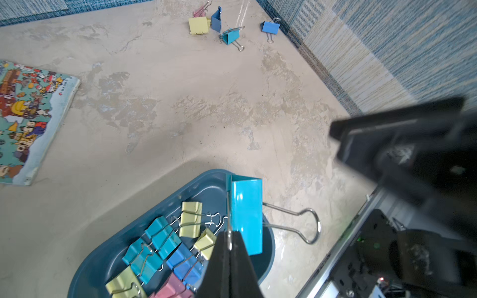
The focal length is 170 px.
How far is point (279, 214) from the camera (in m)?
0.334
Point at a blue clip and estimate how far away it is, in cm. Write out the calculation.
Position in the image: (144, 261)
Endpoints: (129, 246), (154, 273)
Size in the image = sqrt((154 - 129)**2 + (273 - 246)**2) = 37 px
Real size ~ 5.1 cm
Distance = focal length * real size / size in the image = 170 * 5.1 / 37 = 23.4 cm
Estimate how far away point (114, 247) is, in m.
0.233
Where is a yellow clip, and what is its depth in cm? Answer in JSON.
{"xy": [125, 287], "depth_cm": 22.1}
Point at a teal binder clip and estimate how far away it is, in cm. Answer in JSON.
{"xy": [229, 36], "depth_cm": 43.4}
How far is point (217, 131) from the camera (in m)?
0.358
